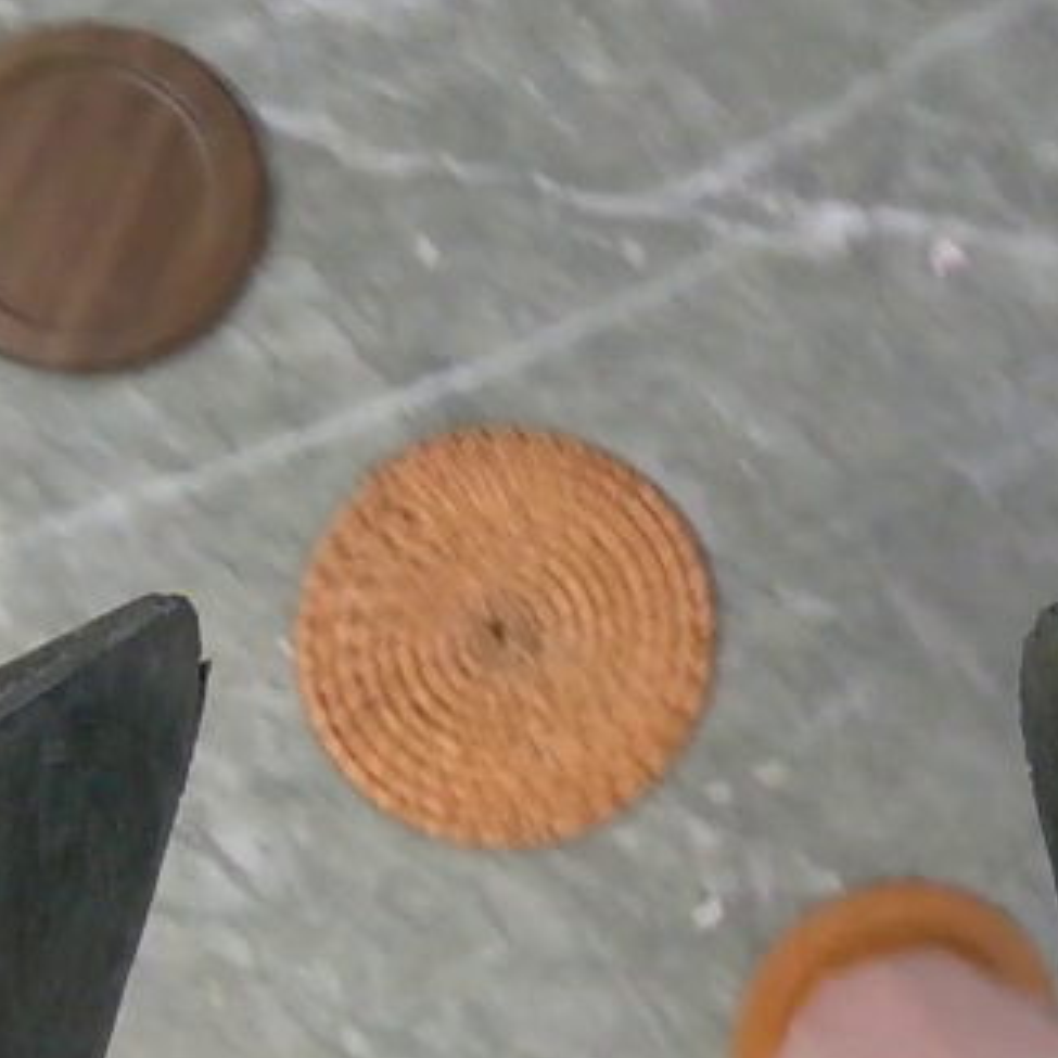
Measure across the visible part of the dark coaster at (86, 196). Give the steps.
True span ≈ 8.8 cm
Opposite edges: (86, 24), (86, 369)
Apparent span = 369 - 24 = 345 px
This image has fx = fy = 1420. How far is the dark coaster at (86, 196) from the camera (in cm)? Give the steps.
Depth = focal length · true span / apparent span = 1420 · 8.8 / 345 = 36.2 cm
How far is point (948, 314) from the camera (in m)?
0.390
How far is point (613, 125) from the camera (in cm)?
38.1
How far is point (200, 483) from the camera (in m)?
0.360
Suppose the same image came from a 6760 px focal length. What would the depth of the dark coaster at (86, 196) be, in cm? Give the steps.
Depth = focal length · true span / apparent span = 6760 · 8.8 / 345 = 172.4 cm
